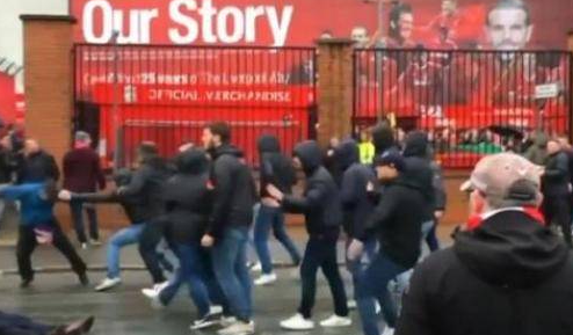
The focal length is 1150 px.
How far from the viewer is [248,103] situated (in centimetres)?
2049

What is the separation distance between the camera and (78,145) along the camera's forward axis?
52.4 ft

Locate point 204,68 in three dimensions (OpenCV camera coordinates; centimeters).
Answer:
(-145, -175, 2047)

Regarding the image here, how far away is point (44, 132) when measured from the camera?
62.3 ft

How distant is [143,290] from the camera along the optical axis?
12099mm

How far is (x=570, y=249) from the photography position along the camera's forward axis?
3.40 metres

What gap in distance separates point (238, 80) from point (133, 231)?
9.23 m

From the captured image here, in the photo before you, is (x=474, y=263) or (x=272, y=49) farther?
(x=272, y=49)

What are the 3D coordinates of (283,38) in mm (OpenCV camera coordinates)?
(-100, -4441, 39668)

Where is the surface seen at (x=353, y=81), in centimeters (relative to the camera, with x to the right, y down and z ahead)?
(117, -151, 2026)

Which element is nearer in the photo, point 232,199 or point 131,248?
point 232,199

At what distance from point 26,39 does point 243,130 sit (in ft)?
13.5

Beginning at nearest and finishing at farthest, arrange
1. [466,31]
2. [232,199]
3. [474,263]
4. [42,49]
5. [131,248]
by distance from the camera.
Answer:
[474,263] → [232,199] → [131,248] → [42,49] → [466,31]

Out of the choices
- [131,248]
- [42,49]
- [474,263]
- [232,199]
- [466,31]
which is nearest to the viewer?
[474,263]

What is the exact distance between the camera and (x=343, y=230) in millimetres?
10256

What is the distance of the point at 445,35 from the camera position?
3909 centimetres

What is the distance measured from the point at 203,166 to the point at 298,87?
10.8m

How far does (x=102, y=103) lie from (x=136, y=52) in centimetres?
118

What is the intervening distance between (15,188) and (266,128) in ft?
29.7

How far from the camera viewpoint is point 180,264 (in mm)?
9904

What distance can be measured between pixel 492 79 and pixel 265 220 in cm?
940

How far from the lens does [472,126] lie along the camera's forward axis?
68.1ft

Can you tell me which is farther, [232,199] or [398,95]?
[398,95]
